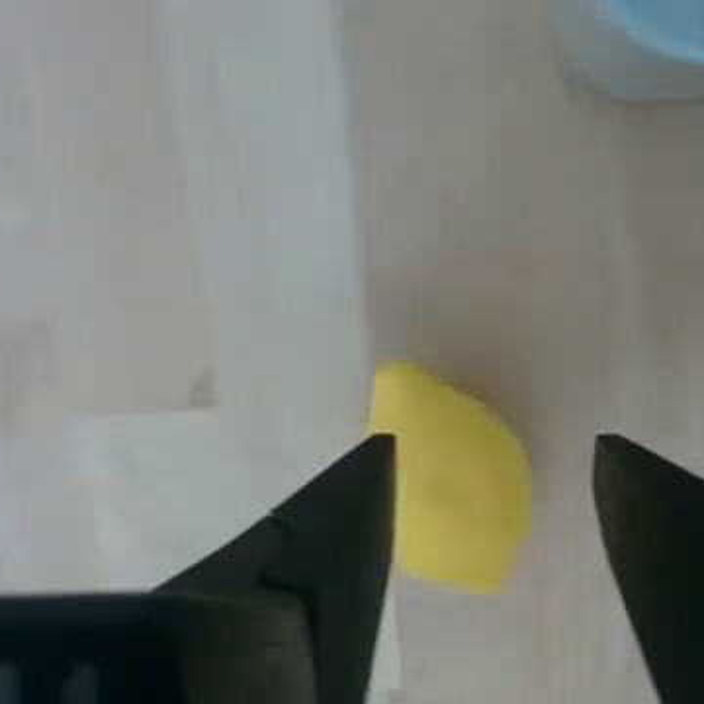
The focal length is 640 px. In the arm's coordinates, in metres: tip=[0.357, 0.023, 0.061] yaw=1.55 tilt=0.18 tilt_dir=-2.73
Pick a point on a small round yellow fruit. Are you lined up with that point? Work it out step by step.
Small round yellow fruit: at (448, 480)
Going straight down, the gripper lands at: (499, 384)
Offset right in the picture ≈ -0.013 m
Offset up in the picture ≈ -0.022 m
Picture right, in the arm's axes = (cos(yaw), sin(yaw)) = (cos(1.55), sin(1.55)) = (0.021, 1.000)
Picture up, in the arm's axes = (-sin(yaw), cos(yaw)) = (-1.000, 0.021)
Move = offset right · picture right + offset up · picture up = -0.013 · (0.021, 1.000) + (-0.022) · (-1.000, 0.021) = (0.022, -0.013) m
New position = tip + move = (0.357, 0.023) + (0.022, -0.013) = (0.379, 0.010) m
Distance to move = √(0.022² + (-0.013)²) = 0.026 m
Lined up (within 0.02 m)? 0.026 ≥ 0.02, so no
